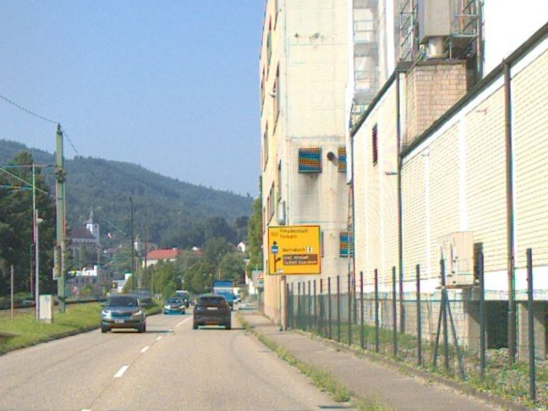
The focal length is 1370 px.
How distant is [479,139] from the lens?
26377 millimetres

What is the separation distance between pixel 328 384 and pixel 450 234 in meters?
4.90

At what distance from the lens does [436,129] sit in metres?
31.6

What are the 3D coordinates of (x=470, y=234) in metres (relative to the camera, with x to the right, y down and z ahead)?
(3.66, 0.52, 25.69)

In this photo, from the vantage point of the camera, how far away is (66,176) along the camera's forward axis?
72.7 metres

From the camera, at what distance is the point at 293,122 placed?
2506 inches

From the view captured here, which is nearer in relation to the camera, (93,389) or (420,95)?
(93,389)

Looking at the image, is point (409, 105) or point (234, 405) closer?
point (234, 405)

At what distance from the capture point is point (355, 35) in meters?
58.4

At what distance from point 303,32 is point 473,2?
26.1 meters

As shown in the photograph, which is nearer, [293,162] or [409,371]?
[409,371]

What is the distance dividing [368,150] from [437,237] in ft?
54.7

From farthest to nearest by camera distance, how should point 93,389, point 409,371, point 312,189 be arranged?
point 312,189
point 409,371
point 93,389

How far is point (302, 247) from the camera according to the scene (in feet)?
191

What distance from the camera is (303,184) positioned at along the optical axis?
63500 millimetres

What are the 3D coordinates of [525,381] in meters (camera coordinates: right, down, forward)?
(3.63, 2.43, 19.80)

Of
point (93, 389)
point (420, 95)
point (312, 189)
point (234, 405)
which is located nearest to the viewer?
point (234, 405)

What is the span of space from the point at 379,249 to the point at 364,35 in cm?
1617

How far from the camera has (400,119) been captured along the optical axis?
3806 cm

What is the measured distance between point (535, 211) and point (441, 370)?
2.89 meters

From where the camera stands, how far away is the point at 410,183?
36459mm

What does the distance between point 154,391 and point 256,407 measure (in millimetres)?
3654

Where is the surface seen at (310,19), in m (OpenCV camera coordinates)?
(1.68, -8.21, 63.98)
